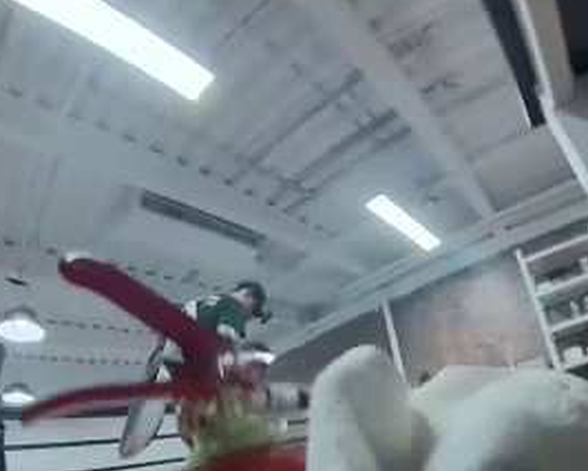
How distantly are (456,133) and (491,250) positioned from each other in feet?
5.750

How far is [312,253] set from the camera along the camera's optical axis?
4266 mm

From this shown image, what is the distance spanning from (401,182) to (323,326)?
281.7cm

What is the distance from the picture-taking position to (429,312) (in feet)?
14.360

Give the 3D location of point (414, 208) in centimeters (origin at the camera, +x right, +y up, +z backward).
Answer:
(146.3, 38.9, -420.1)

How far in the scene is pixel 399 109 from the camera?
8.650 feet

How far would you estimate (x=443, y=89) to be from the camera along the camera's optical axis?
2.816 metres

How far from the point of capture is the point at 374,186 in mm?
3852

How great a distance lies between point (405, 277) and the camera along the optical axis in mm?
4829

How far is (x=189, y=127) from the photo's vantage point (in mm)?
3099

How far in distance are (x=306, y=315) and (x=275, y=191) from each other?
2865 mm

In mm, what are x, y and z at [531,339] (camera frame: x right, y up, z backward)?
(2763, -1100, -3157)

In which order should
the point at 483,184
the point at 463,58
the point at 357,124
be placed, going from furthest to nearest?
the point at 483,184, the point at 357,124, the point at 463,58

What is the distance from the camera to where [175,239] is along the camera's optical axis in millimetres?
3759

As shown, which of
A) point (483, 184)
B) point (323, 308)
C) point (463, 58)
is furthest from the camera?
point (323, 308)

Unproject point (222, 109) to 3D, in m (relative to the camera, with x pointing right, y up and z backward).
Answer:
(-0.604, 1.013, -2.996)

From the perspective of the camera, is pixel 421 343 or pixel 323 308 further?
pixel 323 308

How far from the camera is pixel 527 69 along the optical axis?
0.315 metres

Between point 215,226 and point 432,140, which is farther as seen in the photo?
point 215,226

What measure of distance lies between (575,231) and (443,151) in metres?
2.201

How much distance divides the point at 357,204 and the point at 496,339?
7.915ft

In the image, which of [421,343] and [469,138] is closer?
[469,138]

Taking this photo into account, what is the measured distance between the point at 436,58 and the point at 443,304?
3.066 meters
